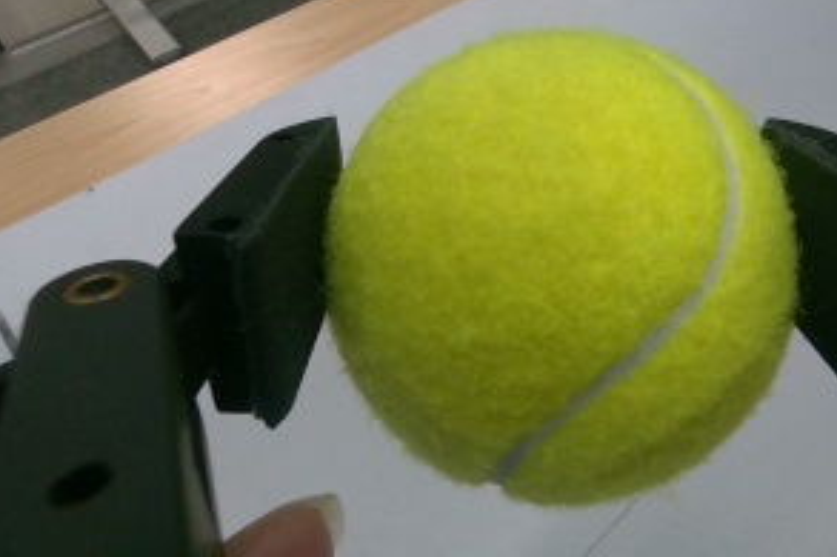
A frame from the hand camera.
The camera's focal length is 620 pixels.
camera range to the yellow-green tennis ball at 561,227: 7.7 cm
gripper opening for the yellow-green tennis ball at 561,227: 6.7 cm
